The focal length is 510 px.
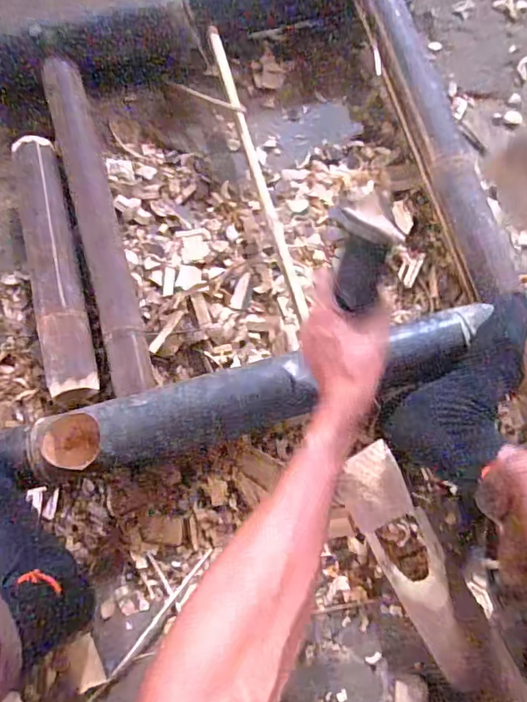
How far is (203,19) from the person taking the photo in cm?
69.9

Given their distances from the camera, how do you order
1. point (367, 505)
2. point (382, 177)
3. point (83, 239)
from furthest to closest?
point (382, 177) → point (83, 239) → point (367, 505)

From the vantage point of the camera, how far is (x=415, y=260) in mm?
641

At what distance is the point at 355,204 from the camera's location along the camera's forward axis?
67.1cm

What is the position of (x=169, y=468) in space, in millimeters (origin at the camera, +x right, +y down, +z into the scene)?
(-107, 134, 587)

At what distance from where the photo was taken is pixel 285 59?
2.344 feet

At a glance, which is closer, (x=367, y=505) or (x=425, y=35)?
(x=367, y=505)

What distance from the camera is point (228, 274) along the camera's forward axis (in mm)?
643

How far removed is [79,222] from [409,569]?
546 millimetres

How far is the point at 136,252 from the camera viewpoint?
2.129 ft

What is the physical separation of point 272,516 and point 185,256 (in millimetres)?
403

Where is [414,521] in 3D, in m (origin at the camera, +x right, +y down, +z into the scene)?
(0.164, 0.185, 0.559)

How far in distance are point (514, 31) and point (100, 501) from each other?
0.83 m

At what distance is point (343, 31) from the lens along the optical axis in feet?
2.27

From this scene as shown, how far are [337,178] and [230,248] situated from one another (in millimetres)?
170

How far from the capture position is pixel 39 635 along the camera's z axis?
54.9 centimetres

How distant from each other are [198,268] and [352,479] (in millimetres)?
313

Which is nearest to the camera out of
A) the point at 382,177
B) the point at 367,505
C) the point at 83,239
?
the point at 367,505

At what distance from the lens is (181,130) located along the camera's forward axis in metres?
0.70

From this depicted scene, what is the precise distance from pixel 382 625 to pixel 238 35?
2.516ft

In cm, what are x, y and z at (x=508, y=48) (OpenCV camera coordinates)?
(34.3, -42.4, 72.1)

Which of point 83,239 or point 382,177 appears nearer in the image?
point 83,239

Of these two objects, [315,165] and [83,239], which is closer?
[83,239]
